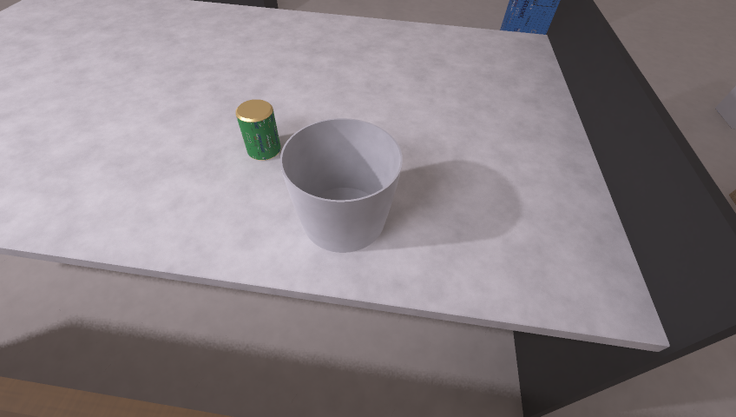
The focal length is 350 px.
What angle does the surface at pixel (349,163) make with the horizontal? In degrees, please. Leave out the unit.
83
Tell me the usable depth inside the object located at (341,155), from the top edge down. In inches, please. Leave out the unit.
6.2
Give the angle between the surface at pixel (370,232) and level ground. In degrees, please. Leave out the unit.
83
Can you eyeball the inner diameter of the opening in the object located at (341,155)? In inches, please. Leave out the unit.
7.3
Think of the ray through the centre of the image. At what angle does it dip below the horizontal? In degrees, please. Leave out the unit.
51
